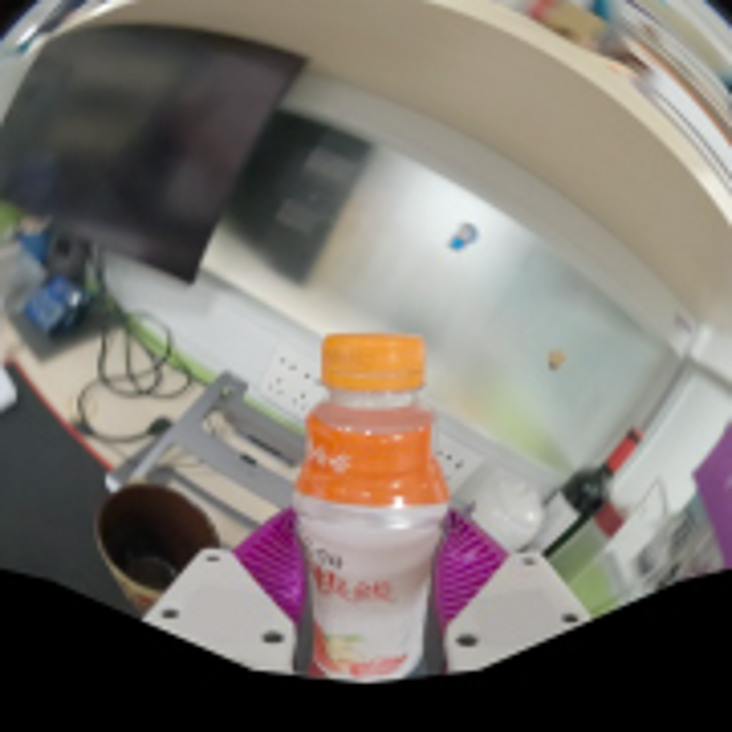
Could you check if pixel column 510, row 201 is closer to the camera than 200 mm? Reply YES or NO.
Answer:
NO.
Could you check if pixel column 636, row 424 is closer to the camera than 240 mm? Reply YES or NO.
Answer:
NO.
Could you check if the dark cup at column 160, row 538 is closer to the camera than 100 mm? Reply YES or NO.
Answer:
NO.
Could you check if pixel column 172, row 473 is closer to the camera than 200 mm? Reply YES or NO.
Answer:
NO.
Could you check if pixel column 250, row 396 is closer to the camera than 300 mm? Reply YES or NO.
Answer:
NO.
Could you check if pixel column 648, row 229 is closer to the camera than 200 mm? Reply YES or NO.
Answer:
NO.
